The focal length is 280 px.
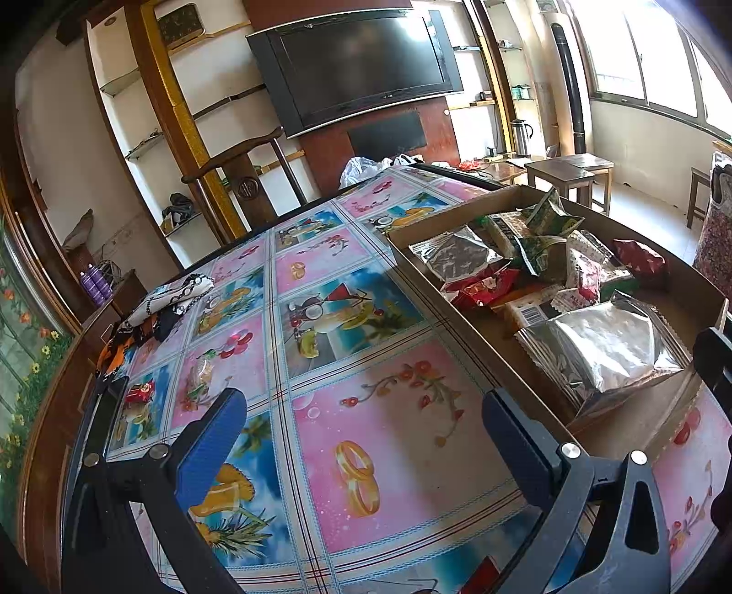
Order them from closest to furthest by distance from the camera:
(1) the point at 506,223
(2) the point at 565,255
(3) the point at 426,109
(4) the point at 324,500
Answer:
1. (4) the point at 324,500
2. (2) the point at 565,255
3. (1) the point at 506,223
4. (3) the point at 426,109

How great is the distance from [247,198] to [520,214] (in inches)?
40.93

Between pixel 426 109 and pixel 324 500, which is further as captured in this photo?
pixel 426 109

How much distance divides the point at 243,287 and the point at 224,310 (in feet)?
0.175

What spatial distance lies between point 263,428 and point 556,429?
0.660 ft

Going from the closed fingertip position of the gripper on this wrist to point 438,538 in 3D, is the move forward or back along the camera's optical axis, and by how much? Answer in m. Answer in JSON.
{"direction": "back", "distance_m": 0.022}

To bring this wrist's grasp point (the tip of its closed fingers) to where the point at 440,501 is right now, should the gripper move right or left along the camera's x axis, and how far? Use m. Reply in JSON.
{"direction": "right", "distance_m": 0.042}

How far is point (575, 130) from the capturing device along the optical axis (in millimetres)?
1639

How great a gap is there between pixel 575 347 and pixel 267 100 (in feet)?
5.575

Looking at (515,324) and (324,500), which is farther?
(515,324)

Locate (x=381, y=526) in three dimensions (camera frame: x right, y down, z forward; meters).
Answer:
(0.010, 0.123, 0.123)

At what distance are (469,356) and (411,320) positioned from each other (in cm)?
6.5

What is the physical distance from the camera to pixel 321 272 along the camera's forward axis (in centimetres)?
36.0

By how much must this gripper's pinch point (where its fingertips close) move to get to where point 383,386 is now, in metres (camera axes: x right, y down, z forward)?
(0.014, 0.023, 0.070)

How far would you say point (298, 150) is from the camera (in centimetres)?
140.6

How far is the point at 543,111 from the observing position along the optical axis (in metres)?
1.695

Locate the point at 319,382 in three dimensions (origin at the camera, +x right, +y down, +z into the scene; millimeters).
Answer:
(-37, 61, 220)

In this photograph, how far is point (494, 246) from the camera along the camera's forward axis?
274mm

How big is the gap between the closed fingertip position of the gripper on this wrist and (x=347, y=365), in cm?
9.7

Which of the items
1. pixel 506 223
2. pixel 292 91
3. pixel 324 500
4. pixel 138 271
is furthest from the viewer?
pixel 138 271

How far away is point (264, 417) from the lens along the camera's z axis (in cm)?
20.8

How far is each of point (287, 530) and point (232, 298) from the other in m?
0.339

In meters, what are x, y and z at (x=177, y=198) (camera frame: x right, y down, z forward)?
(-1.017, -0.597, 1.201)

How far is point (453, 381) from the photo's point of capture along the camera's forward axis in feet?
0.606

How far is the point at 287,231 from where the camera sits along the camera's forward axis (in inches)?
21.22

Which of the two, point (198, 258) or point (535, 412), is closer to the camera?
point (535, 412)

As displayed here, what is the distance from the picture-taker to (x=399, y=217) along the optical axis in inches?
16.47
